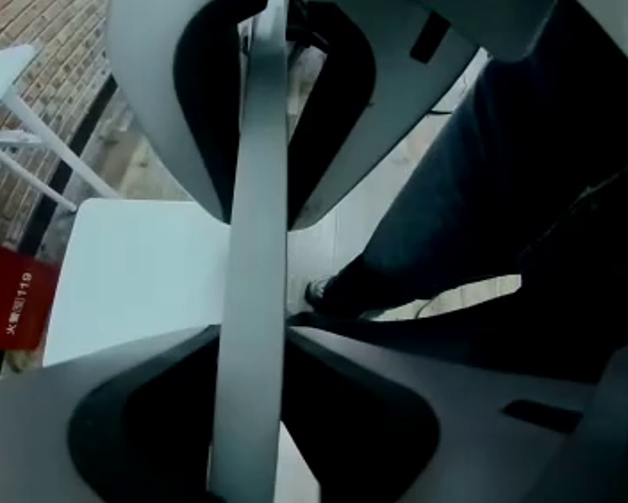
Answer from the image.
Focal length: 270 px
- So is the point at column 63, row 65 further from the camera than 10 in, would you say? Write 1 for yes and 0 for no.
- 1
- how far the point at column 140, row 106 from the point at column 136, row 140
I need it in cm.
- 124.8 cm
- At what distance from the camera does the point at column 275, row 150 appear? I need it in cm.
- 7.2 cm
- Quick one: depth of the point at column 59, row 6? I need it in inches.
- 18.4 in
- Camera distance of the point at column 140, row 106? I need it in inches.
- 3.1 in
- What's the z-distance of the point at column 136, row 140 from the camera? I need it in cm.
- 98.3 cm
